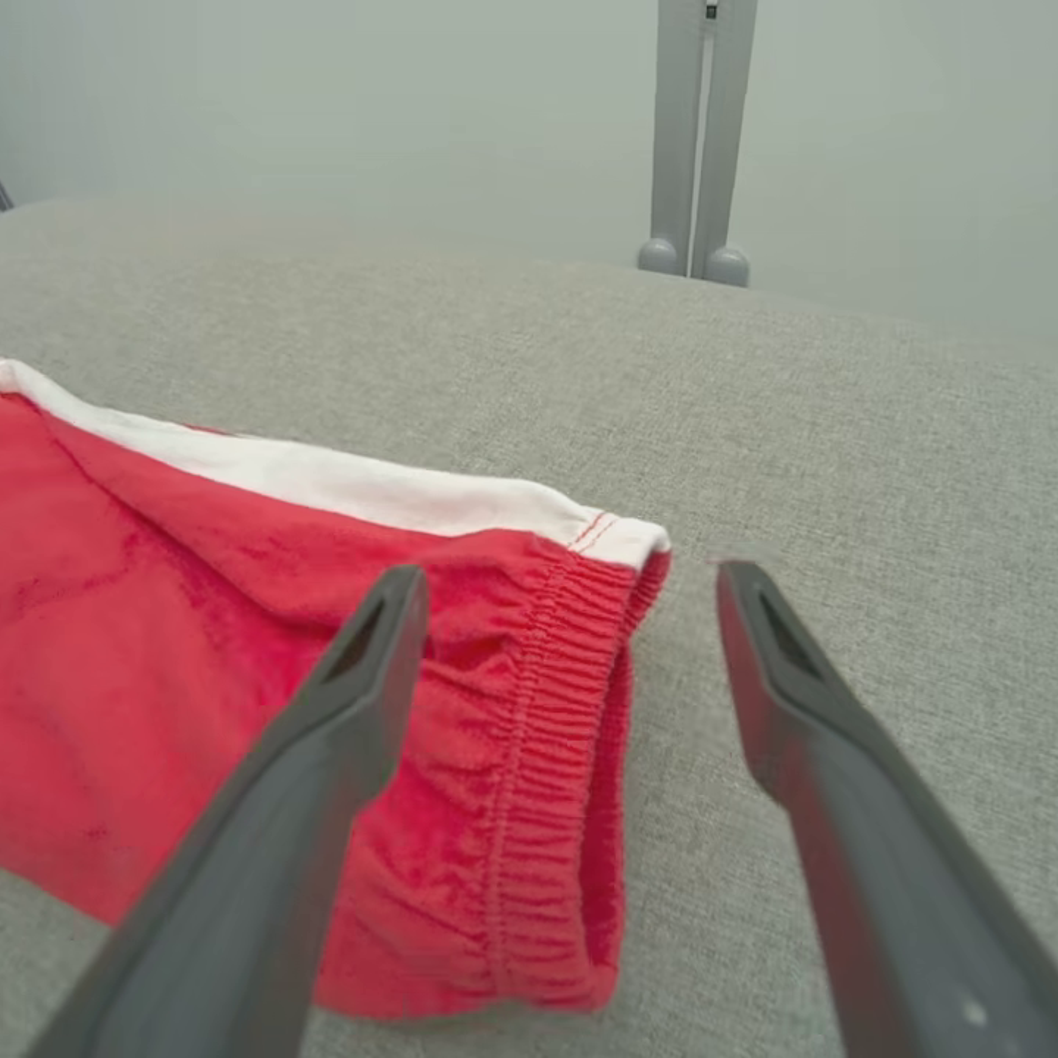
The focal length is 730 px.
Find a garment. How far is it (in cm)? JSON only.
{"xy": [87, 645], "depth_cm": 19.7}
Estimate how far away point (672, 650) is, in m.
0.21
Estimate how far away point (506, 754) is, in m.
0.14
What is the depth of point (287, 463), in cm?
21.1
